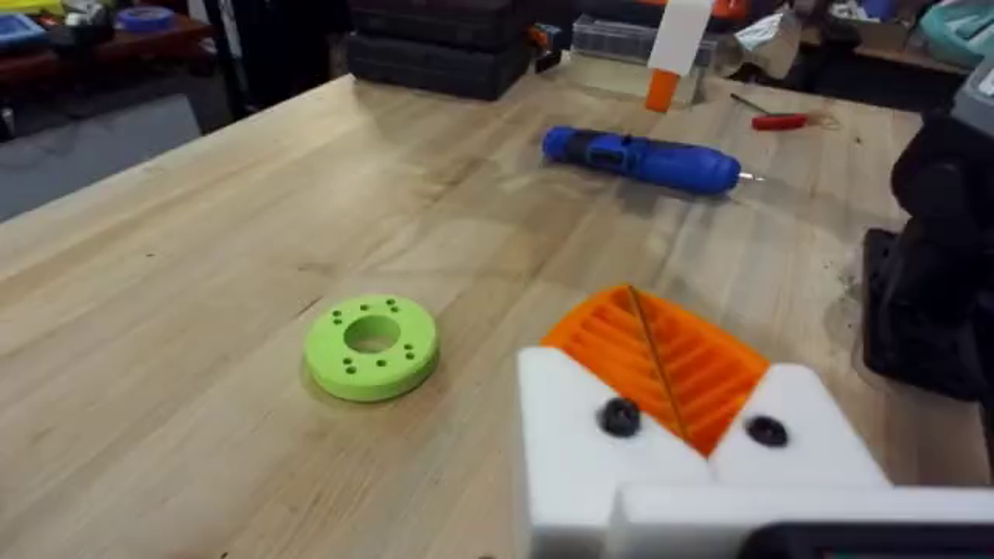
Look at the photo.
Need to know how long the screwdriver @ x=695, y=170 is before moving on. A rough figure will do. Spell it out. Ten inches.
For this image, determine the depth of the screwdriver @ x=695, y=170. A rough figure will do. Spell it out. Twenty-two inches.
